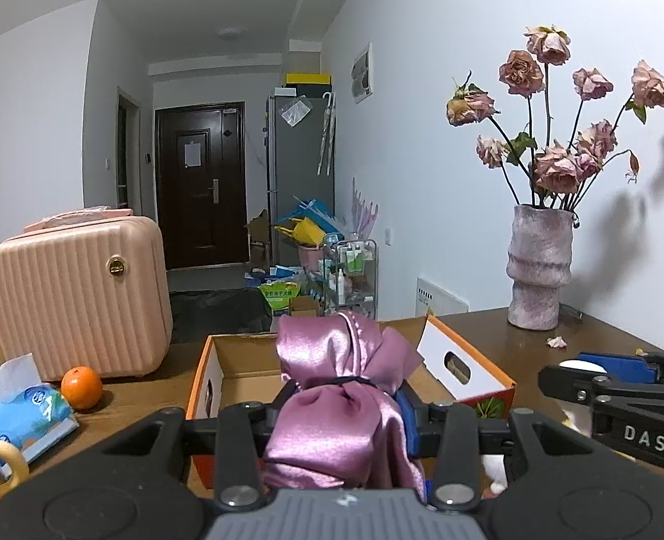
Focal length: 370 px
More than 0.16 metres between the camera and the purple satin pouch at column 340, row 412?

nope

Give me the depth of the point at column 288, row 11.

2.85 metres

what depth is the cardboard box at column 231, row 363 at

0.50 metres

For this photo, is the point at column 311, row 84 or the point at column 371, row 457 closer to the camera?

the point at column 371, row 457

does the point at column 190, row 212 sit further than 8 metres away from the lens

nope

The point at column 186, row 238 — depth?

4.61 metres

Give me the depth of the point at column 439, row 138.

1.39 metres

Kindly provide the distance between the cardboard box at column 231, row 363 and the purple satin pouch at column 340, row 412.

0.43 metres

